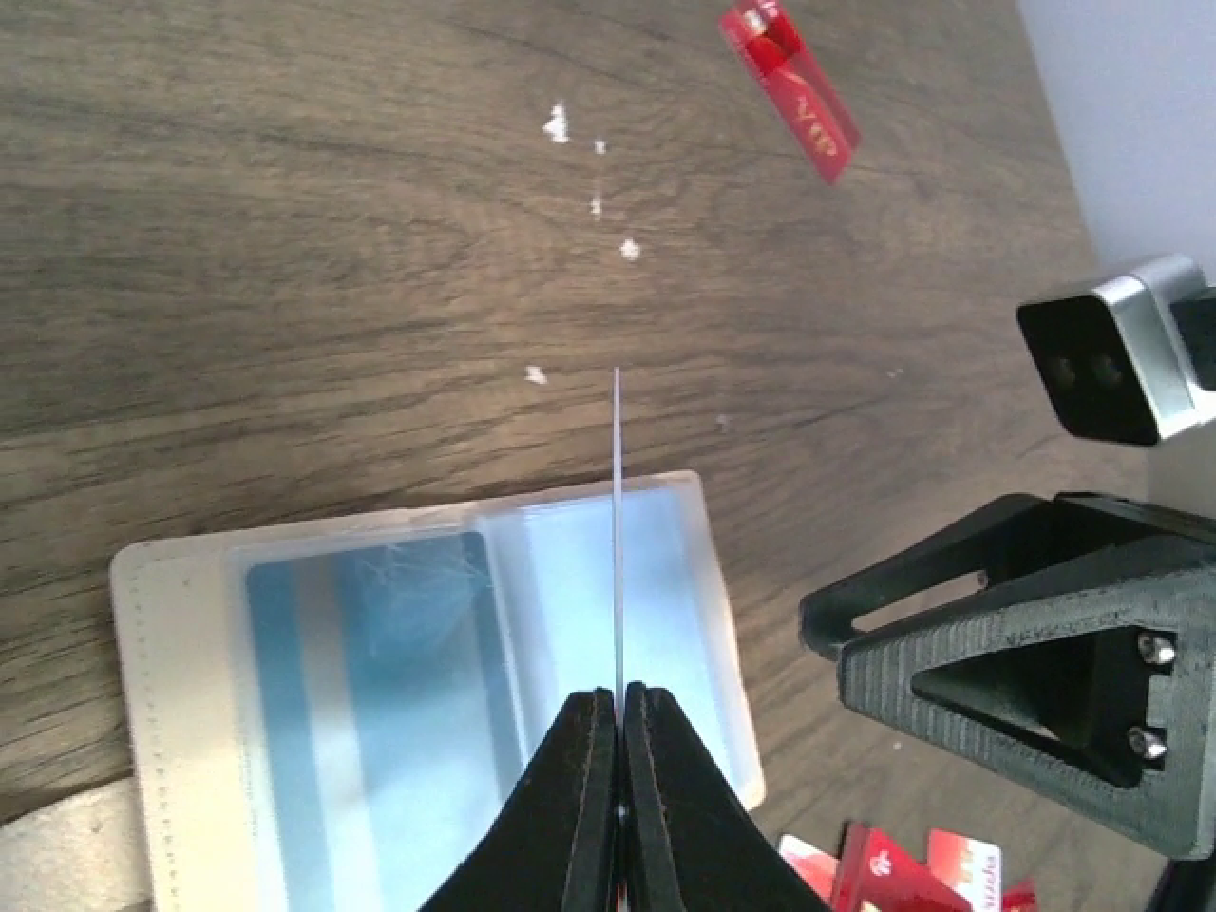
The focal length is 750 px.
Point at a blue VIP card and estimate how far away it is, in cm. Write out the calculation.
Pixel: (394, 759)
Endpoints: (267, 743), (512, 709)
Apparent size = √((512 - 267)² + (743 - 709)²) = 247 px
True size ≈ 5.3 cm
Distance from the camera = focal length × true size / apparent size = 750 × 5.3 / 247 = 16.1 cm
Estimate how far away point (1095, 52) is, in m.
0.579
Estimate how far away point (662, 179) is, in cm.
26.4
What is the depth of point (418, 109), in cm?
20.5
